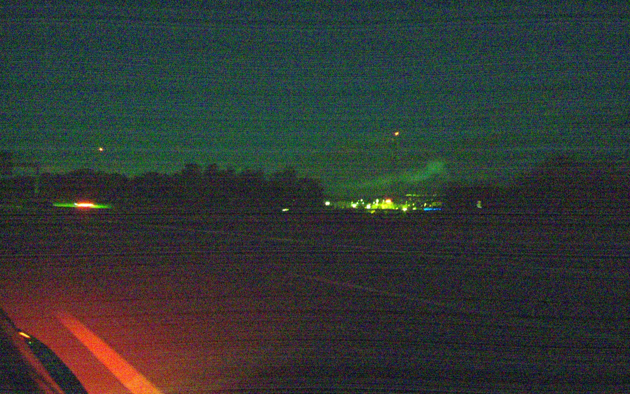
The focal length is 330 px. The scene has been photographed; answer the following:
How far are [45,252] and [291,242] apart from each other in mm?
8098

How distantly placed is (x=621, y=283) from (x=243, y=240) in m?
11.2

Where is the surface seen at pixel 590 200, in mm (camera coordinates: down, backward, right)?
(363, -25077, 21470)

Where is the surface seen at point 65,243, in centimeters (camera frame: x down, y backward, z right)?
(184, -1291, -967)

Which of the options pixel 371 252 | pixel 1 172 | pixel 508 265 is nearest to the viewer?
pixel 508 265

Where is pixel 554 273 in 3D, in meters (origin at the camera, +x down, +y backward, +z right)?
(1.55, -6.73, 5.02)

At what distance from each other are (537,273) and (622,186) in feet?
79.9

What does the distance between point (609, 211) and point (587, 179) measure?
322cm

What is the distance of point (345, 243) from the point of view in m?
12.2

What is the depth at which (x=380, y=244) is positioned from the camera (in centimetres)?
1142

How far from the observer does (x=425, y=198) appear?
4299 cm

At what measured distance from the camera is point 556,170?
81.9 feet

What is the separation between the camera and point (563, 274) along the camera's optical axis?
6.57 m

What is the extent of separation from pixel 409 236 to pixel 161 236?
11339mm

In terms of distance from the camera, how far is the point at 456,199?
3398 centimetres

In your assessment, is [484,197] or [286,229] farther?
[484,197]

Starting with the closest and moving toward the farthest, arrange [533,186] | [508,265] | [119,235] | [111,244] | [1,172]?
1. [508,265]
2. [111,244]
3. [119,235]
4. [533,186]
5. [1,172]

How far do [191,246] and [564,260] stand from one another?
36.7 feet

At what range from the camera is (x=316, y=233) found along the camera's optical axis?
13.7m

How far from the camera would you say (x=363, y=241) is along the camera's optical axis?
1193cm

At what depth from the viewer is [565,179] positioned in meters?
26.0

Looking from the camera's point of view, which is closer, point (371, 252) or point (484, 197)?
point (371, 252)

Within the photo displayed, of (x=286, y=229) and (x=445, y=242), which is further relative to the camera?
(x=286, y=229)
